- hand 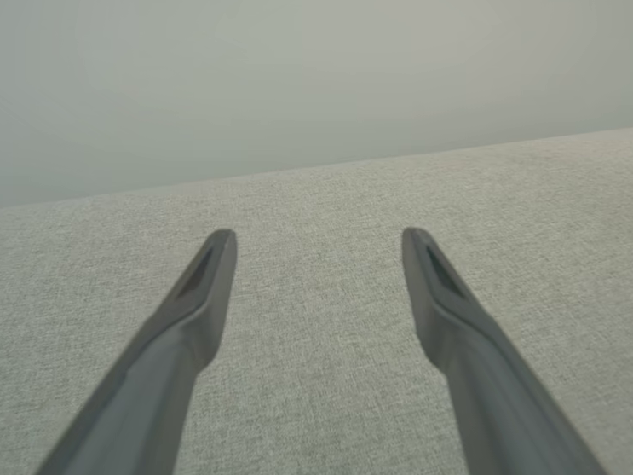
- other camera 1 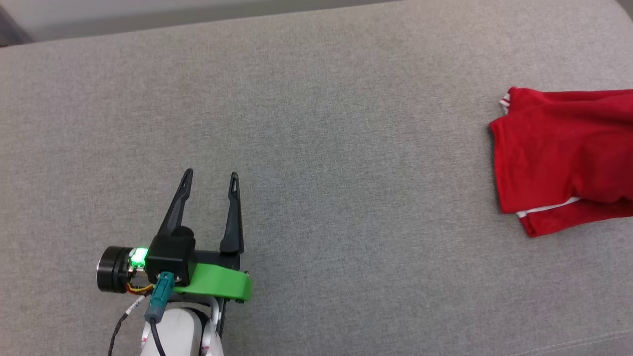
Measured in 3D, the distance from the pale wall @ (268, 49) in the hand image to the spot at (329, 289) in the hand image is 38.9cm.
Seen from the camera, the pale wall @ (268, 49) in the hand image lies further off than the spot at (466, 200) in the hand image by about 19.5cm.
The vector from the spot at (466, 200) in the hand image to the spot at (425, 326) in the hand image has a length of 25.1cm.
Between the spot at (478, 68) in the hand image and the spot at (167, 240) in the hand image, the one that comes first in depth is the spot at (167, 240) in the hand image.
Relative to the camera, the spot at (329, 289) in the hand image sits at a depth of 23.6cm.
